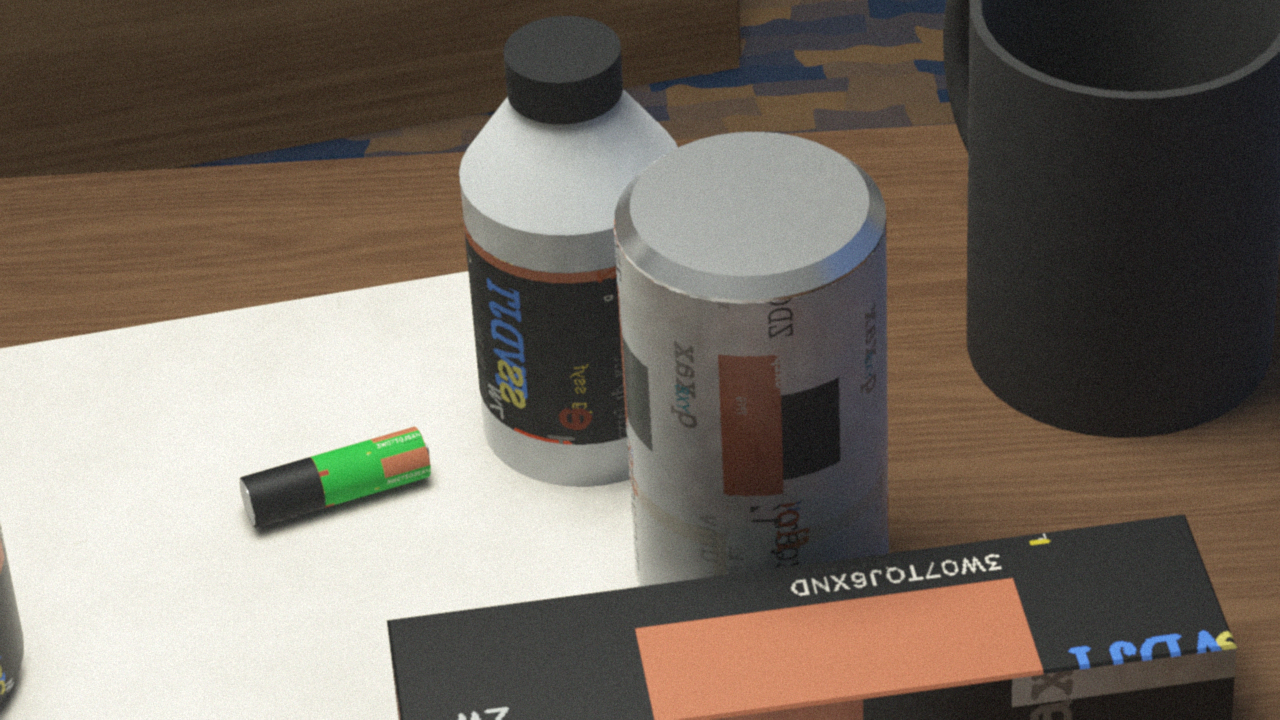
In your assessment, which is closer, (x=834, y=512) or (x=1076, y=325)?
(x=834, y=512)

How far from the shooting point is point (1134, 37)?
106.2 cm

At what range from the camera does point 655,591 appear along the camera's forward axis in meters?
0.946

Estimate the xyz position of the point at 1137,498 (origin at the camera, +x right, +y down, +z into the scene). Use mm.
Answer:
(133, 37, 1027)

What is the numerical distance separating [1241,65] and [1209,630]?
19.1 centimetres

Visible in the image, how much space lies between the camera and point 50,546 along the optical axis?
3.378 feet

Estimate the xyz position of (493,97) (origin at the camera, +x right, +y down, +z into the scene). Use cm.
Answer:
(-8.6, -15.3, 224.9)

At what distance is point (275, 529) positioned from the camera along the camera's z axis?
103.1cm

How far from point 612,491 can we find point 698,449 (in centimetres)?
9.8

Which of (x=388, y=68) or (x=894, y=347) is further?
(x=388, y=68)

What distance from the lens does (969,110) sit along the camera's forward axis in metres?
1.027

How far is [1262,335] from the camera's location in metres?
1.050

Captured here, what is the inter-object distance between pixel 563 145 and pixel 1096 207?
0.140 m

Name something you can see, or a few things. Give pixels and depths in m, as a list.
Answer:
- can (753, 357): 0.919 m

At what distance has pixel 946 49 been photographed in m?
1.089

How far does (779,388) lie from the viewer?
36.44 inches

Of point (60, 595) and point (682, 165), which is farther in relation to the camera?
point (60, 595)

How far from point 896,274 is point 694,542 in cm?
17.1
